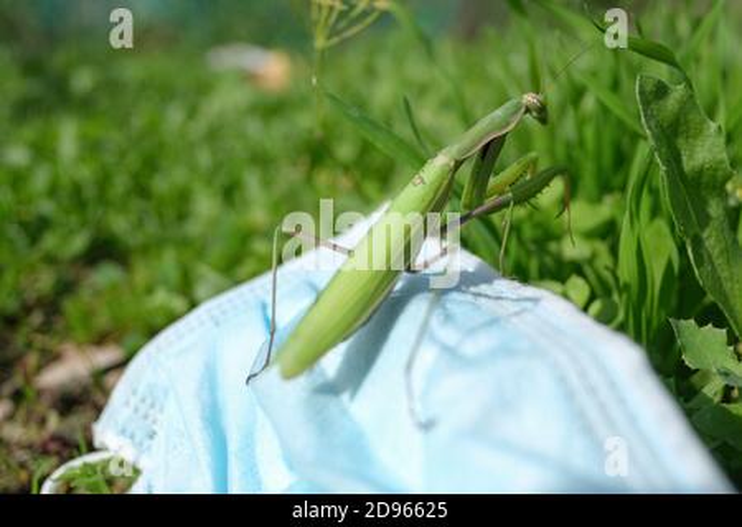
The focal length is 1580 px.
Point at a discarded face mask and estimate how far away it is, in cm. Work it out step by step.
Pixel: (363, 399)
Edges: (116, 394), (675, 404)
Size in pixels = √((675 − 116)² + (404 − 394)²) = 559 px
Real size ≈ 10.9 cm
Depth = focal length × real size / size in pixels = 1580 × 10.9 / 559 = 30.8 cm
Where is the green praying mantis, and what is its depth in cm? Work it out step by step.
Pixel: (403, 237)
Edges: (248, 379), (544, 106)
Size in pixels = √((544 − 248)² + (379 − 106)²) = 403 px
Real size ≈ 8.3 cm
Depth = focal length × real size / size in pixels = 1580 × 8.3 / 403 = 32.5 cm
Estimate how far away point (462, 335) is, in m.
0.31
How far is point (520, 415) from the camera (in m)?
0.29
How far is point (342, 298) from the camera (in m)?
0.31
